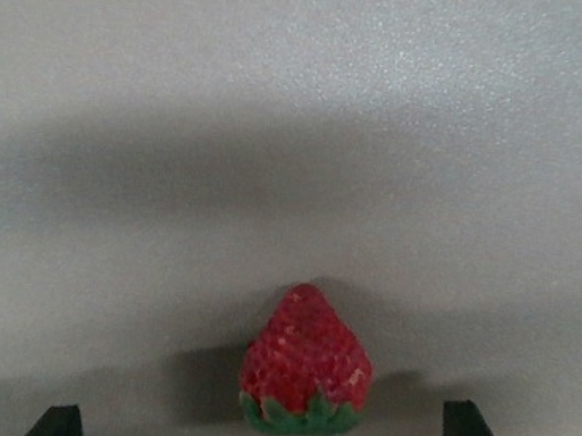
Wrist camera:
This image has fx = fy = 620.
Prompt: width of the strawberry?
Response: 0.030 metres or so.

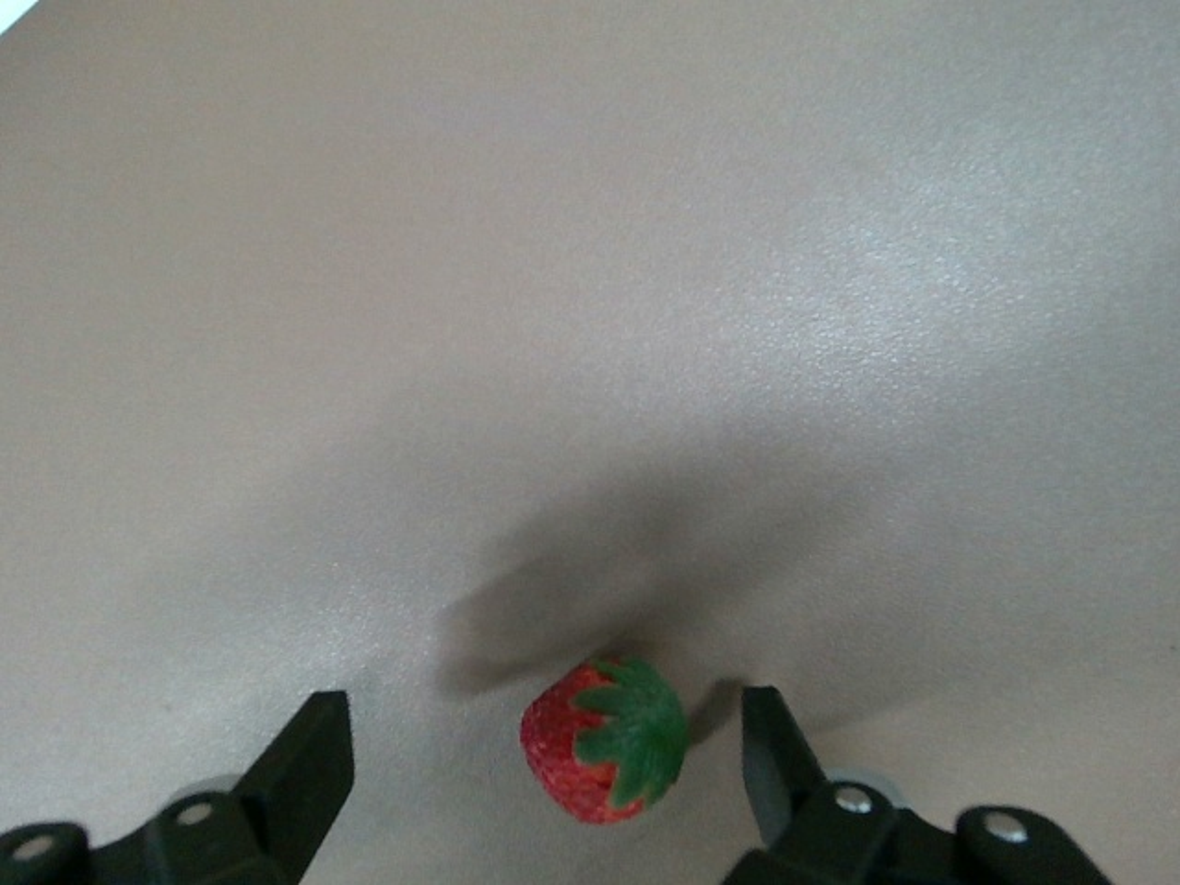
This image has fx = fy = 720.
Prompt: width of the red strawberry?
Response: 0.032 metres or so.

